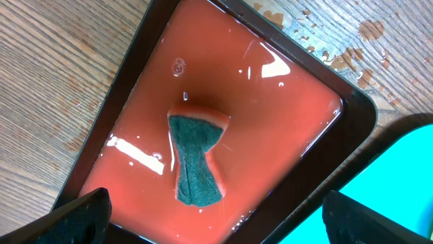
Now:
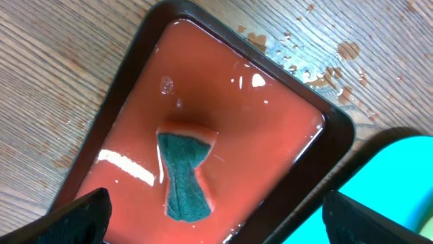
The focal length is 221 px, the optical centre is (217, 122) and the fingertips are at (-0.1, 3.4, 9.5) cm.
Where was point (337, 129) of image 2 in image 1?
[356, 114]
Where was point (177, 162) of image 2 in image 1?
[188, 146]
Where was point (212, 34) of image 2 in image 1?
[227, 11]
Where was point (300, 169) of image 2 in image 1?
[313, 157]
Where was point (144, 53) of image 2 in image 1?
[156, 32]
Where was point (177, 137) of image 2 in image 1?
[189, 119]
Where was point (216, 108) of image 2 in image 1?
[229, 91]
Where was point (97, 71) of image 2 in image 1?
[107, 52]
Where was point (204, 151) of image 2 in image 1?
[216, 135]
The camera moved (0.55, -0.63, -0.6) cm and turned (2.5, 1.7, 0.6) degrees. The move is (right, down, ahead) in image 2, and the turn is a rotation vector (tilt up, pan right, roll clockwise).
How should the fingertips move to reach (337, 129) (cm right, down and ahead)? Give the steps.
Same point in image 1: (356, 114)
Lens distortion: small
With the camera's turn undone = (356, 114) rotated by (-2.5, -1.7, -0.6) degrees = (347, 122)
Shift in x = 347 - 337 = 10 px
Pixels from centre = 347 - 217 = 130 px
Depth = (focal length × move right - pixels from centre × move ahead) / shift = (221 × 0.55 - 130 × (-0.6)) / 10 = (121.55 - (-78)) / 10 = 199.55 / 10 = 20.0 cm
Right of the camera = (x - centre x) × depth / focal length = (337 - 217) × 20.0 / 221 = 10.9 cm
Down from the camera = (y - centre y) × depth / focal length = (129 - 122) × 20.0 / 221 = 0.6 cm
Offset = (right, down, depth) - fingertips = (10.9, 0.6, 20.0) - (-0.1, 3.4, 9.5) = (11.0, -2.8, 10.5) cm
Between the fingers? no
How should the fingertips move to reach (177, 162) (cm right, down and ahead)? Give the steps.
Same point in image 1: (188, 146)
Lens distortion: small
With the camera's turn undone = (188, 146) rotated by (-2.5, -1.7, -0.6) degrees = (181, 156)
Shift in y = 156 - 162 = -6 px, too small to triangulate
Depth by eye ≈ 19.4 cm
Right of the camera = (x - centre x) × depth / focal length = (177 - 217) × 19.4 / 221 = -3.5 cm
Down from the camera = (y - centre y) × depth / focal length = (162 - 122) × 19.4 / 221 = 3.5 cm
Offset = (right, down, depth) - fingertips = (-3.5, 3.5, 19.4) - (-0.1, 3.4, 9.5) = (-3.4, 0.1, 9.9) cm
Between the fingers? no
